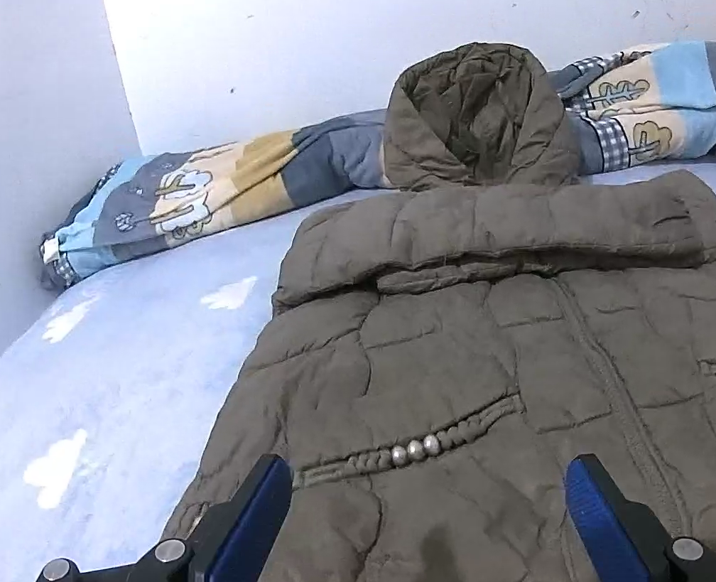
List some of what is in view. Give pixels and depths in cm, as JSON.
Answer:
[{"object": "olive quilted coat", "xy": [540, 408], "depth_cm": 22.0}, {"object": "pale blue bed", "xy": [78, 408], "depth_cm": 40.5}]

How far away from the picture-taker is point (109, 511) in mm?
268

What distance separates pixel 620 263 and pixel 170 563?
375 millimetres

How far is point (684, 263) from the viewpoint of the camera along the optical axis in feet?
1.026

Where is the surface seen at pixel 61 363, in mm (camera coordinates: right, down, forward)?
(-429, 85, 515)

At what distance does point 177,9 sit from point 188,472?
1.292 meters

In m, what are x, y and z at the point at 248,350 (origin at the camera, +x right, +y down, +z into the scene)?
(-0.104, 0.054, 0.406)

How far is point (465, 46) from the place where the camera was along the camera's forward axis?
0.587 metres

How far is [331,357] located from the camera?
30.9 centimetres

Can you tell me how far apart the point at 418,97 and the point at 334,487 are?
54.1 cm

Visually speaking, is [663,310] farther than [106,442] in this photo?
No

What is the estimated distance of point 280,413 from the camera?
267mm

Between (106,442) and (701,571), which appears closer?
(701,571)

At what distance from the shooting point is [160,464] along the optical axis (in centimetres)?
29.9

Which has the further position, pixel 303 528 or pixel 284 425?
pixel 284 425

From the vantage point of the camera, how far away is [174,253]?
0.782m

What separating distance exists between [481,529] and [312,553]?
0.083 m

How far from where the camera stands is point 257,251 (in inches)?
25.68
